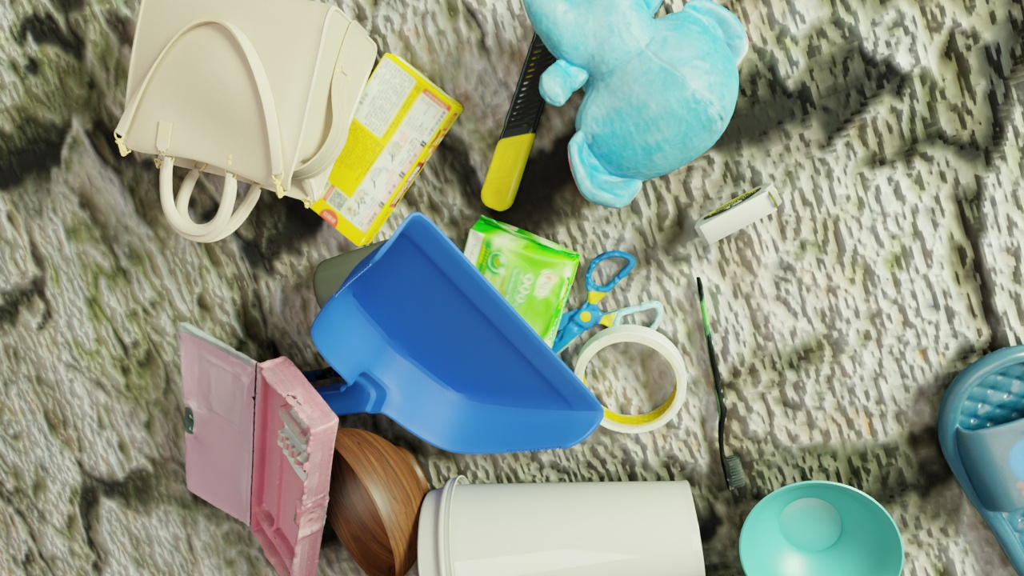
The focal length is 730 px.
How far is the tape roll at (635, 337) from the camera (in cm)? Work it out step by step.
Edge pixels: (574, 372), (686, 372)
Physical size across the line of sight: about 9.5 cm
Apparent size = 686 - 574 = 112 px
Depth = focal length * physical size / apparent size = 730 * 9.5 / 112 = 61.9 cm
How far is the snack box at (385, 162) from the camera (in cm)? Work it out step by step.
Edge pixels: (426, 76), (326, 221)
Physical size across the line of sight: about 15.2 cm
Apparent size = sqrt((426 - 326)^2 + (221 - 76)^2) = 176 px
Depth = focal length * physical size / apparent size = 730 * 15.2 / 176 = 63.0 cm
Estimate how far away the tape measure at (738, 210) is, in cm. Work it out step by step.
Edge pixels: (699, 234), (778, 192)
Physical size across the line of sight: about 6.8 cm
Apparent size = sqrt((778 - 699)^2 + (234 - 192)^2) = 89 px
Depth = focal length * physical size / apparent size = 730 * 6.8 / 89 = 55.8 cm
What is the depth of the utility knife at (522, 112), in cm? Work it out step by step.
Edge pixels: (546, 48), (493, 210)
Physical size across the line of sight: about 13.8 cm
Apparent size = sqrt((546 - 493)^2 + (210 - 48)^2) = 170 px
Depth = focal length * physical size / apparent size = 730 * 13.8 / 170 = 59.3 cm
